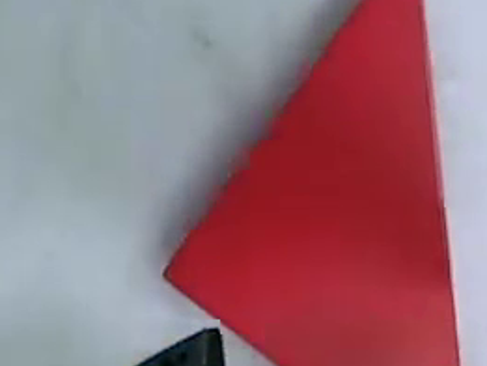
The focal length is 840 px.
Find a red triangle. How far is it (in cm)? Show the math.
Location: (318, 256)
Edge pixels: (177, 251), (444, 224)
Span in the image = sqrt((444 - 177)^2 + (251 - 224)^2) = 268 px
Physical span ≈ 4.7 cm
Depth = focal length * physical span / span in the image = 840 * 4.7 / 268 = 14.7 cm
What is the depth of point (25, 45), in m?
0.140
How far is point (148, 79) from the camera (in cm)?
14.1
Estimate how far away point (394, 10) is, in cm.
13.9
